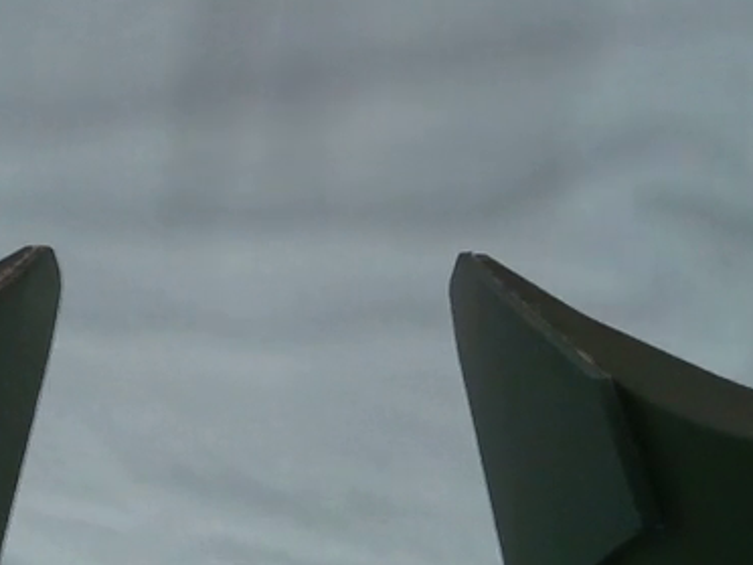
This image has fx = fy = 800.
Input: What's the approach-axis offset to the cloth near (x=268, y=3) from the fingertips?
A: 5.7 inches
B: 8.8 inches
Output: A
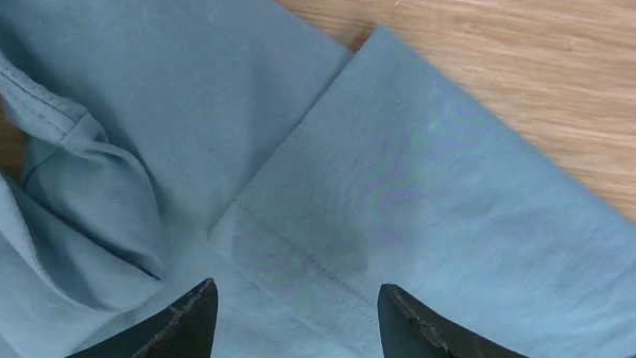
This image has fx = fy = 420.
Input: What's the approach-axis offset to the blue cloth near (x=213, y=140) from the fingertips?
A: 1.1 inches
B: 2.0 inches
Output: B
